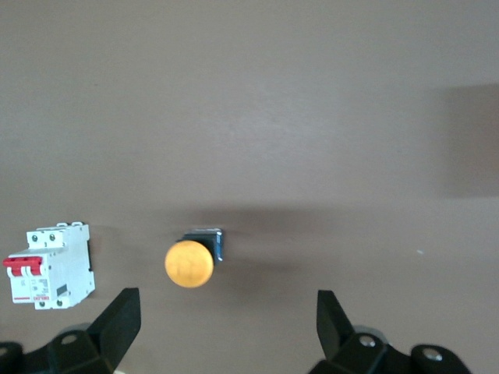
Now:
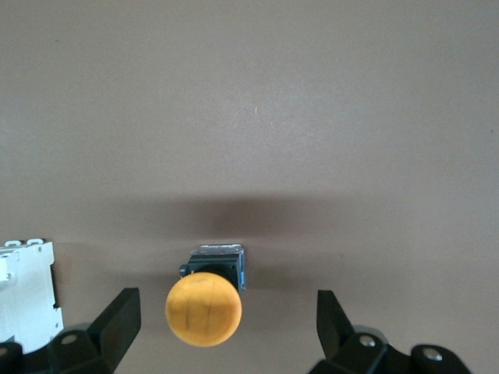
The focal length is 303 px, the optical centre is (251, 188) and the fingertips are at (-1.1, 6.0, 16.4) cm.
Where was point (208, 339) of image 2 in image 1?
[191, 282]
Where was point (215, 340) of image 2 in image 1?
[196, 283]
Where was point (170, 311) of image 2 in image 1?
[168, 263]
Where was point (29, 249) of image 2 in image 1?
[74, 228]
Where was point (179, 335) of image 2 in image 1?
[173, 279]
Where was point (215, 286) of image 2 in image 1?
[195, 249]
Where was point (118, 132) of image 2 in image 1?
[136, 149]
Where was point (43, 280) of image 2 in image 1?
[82, 250]
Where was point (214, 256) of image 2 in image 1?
[200, 235]
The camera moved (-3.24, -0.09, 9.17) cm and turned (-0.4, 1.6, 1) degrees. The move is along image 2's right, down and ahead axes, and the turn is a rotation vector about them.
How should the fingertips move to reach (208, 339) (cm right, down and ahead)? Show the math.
Same point in image 1: (191, 282)
Lens distortion: small
Without the rotation = (191, 282) rotated by (0.4, -1.6, -1) degrees = (184, 281)
Parallax in y = 281 − 339 = -58 px
Pixels from centre = 281 − 188 = 93 px
Depth = (focal length × move down − pixels from centre × move ahead) / parallax = (303 × (-0.09) − 93 × 9.17) / (-58) = (-27.27 − 852.81) / (-58) = -880.08 / (-58) = 15.2 cm
Right of the camera = (x − centre x) × depth / focal length = (208 − 251) × 15.2 / 303 = -2.2 cm
Down from the camera = (y − centre y) × depth / focal length = (339 − 188) × 15.2 / 303 = 7.6 cm
Offset = (right, down, depth) − fingertips = (-2.2, 7.6, 15.2) − (-1.1, 6.0, 16.4) = (-1.1, 1.6, -1.2) cm
Between the fingers? maybe
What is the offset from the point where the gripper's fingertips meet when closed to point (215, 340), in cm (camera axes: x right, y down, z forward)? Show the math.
Same point in image 1: (196, 283)
Lens distortion: small
Without the rotation = (196, 283) rotated by (0.4, -1.6, -1) degrees = (189, 282)
Parallax in y = 282 − 340 = -58 px
Pixels from centre = 282 − 188 = 94 px
Depth = (focal length × move down − pixels from centre × move ahead) / parallax = (303 × (-0.09) − 94 × 9.17) / (-58) = (-27.27 − 861.98) / (-58) = -889.25 / (-58) = 15.3 cm
Right of the camera = (x − centre x) × depth / focal length = (215 − 251) × 15.3 / 303 = -1.8 cm
Down from the camera = (y − centre y) × depth / focal length = (340 − 188) × 15.3 / 303 = 7.7 cm
Offset = (right, down, depth) − fingertips = (-1.8, 7.7, 15.3) − (-1.1, 6.0, 16.4) = (-0.7, 1.7, -1.1) cm
Between the fingers? maybe
